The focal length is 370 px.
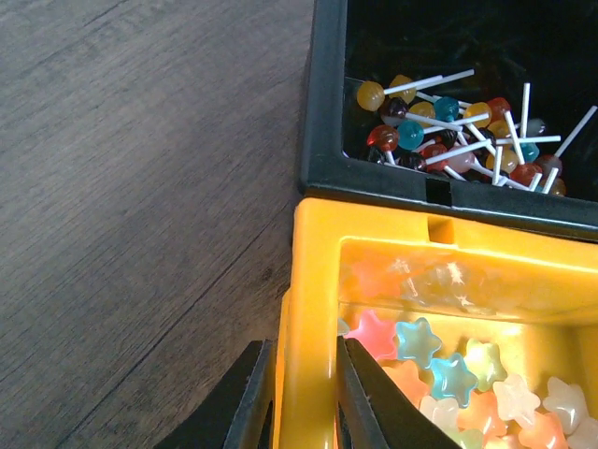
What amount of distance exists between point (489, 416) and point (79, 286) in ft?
0.547

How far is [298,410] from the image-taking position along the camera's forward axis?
7.3 centimetres

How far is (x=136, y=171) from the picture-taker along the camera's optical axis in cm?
15.9

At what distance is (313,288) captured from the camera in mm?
79

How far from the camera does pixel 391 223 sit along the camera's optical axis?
0.086 meters

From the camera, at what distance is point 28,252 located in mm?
139

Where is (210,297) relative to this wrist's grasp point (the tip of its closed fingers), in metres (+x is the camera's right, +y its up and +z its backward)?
(-0.038, 0.006, -0.053)

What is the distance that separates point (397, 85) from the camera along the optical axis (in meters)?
0.184

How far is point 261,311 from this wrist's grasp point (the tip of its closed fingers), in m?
0.058

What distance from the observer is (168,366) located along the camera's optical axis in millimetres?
137

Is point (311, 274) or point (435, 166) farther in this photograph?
point (435, 166)

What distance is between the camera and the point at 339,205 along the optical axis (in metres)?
0.086

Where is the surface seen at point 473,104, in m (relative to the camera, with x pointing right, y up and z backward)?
(0.090, 0.065, -0.191)

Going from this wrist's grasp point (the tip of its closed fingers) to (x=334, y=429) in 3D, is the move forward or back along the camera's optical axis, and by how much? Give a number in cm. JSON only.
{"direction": "back", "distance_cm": 2.2}

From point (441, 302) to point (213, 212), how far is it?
0.100 metres

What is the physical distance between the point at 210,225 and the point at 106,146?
0.191 feet

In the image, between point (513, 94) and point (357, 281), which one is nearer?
point (357, 281)

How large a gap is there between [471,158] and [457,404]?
10.8 centimetres

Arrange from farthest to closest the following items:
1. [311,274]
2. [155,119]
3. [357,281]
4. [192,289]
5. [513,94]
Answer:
[513,94] > [155,119] > [192,289] > [357,281] > [311,274]

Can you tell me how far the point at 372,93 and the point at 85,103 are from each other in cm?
13.5

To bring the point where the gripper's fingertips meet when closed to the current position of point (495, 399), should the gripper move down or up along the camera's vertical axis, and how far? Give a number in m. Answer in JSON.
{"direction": "down", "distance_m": 0.034}

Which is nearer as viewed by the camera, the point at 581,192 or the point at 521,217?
the point at 521,217

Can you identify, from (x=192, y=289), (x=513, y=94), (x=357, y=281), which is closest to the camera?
(x=357, y=281)

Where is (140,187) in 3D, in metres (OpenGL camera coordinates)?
(-0.070, 0.017, -0.157)

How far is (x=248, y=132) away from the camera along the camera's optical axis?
177 mm

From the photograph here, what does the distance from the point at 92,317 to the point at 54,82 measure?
0.109 meters

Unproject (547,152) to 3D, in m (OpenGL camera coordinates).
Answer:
(0.132, 0.040, -0.195)
